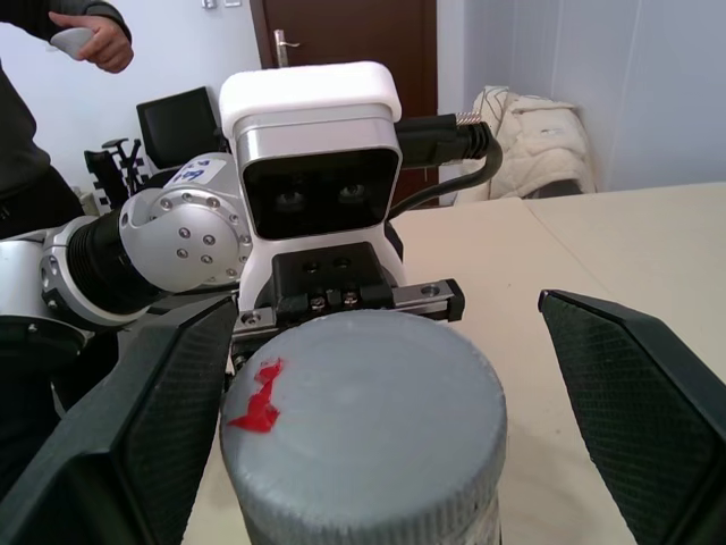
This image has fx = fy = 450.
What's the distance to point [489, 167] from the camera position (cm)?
17.3 cm
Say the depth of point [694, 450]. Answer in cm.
5.8 cm
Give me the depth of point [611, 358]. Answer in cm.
7.5 cm
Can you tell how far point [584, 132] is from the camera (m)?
1.093 m
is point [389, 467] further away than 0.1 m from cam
no
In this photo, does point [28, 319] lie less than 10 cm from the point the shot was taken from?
no
